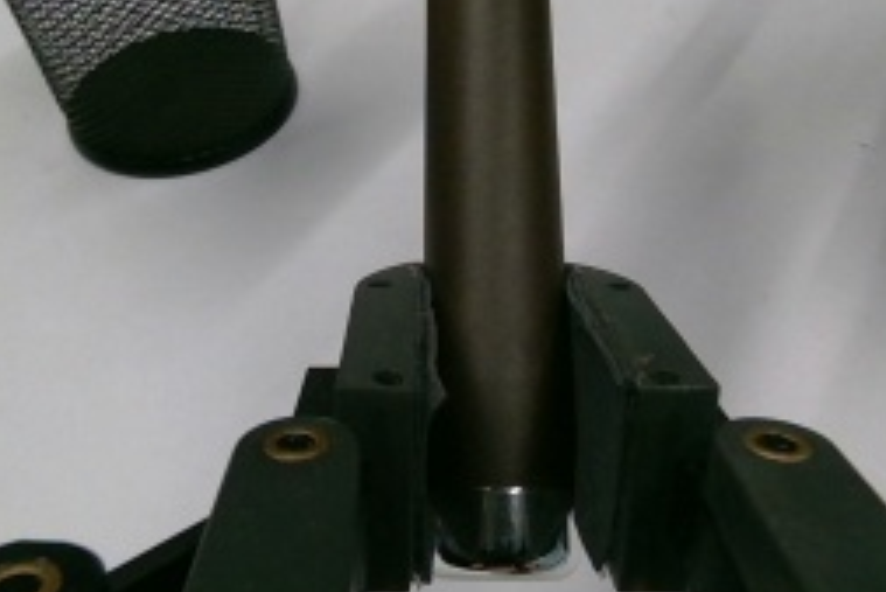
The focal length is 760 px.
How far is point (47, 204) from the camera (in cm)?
25.0
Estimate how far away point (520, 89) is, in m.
0.096
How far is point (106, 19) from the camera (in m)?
0.216
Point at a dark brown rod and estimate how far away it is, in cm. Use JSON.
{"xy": [495, 246], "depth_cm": 8.9}
